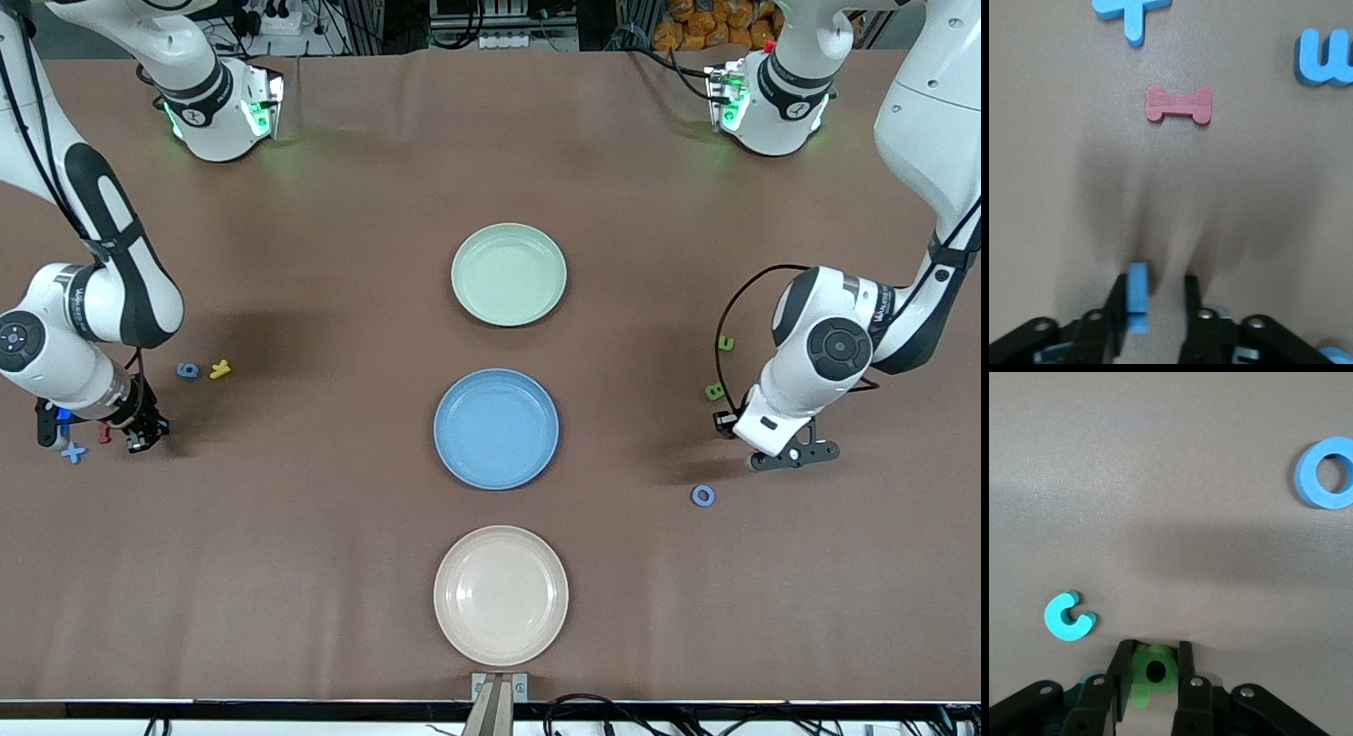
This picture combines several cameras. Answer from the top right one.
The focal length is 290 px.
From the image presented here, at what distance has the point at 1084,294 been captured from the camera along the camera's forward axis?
156 millimetres

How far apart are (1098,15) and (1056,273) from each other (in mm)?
133

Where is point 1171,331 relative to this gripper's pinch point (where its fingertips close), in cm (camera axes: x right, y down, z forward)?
(0.9, 2.0, -0.7)

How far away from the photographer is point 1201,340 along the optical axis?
93 millimetres

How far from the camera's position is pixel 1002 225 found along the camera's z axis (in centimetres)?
15.4

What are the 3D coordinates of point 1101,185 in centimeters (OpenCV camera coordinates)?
(-3.5, 0.2, 15.1)

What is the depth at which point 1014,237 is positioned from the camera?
6.08 inches

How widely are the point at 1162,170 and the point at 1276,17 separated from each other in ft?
0.306

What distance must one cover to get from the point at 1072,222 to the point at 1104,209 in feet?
0.060

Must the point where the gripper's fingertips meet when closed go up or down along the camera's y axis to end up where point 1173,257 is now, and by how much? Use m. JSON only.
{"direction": "up", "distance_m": 0.021}

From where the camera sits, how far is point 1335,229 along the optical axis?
14.9 cm

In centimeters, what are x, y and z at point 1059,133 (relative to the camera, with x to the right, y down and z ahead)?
(-5.7, -2.5, 14.9)

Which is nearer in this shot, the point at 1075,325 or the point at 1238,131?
the point at 1075,325

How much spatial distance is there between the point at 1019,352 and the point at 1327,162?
15.3cm

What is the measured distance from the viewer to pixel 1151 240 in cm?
15.3

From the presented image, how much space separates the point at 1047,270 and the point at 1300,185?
139 millimetres

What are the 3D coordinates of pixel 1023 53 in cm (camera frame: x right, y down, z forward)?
(-7.4, -6.4, 14.7)

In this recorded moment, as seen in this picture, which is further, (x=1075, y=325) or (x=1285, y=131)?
(x=1285, y=131)

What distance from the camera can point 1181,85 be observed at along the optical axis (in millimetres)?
146

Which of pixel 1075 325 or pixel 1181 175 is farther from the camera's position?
pixel 1181 175

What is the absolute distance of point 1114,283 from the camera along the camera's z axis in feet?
0.508

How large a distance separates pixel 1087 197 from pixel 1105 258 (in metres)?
0.034

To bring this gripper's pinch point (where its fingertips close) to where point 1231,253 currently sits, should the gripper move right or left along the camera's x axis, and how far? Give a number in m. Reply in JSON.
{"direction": "right", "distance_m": 0.040}

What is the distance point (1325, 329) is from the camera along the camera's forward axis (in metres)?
0.154

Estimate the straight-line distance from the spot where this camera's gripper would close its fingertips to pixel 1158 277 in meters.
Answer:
0.014
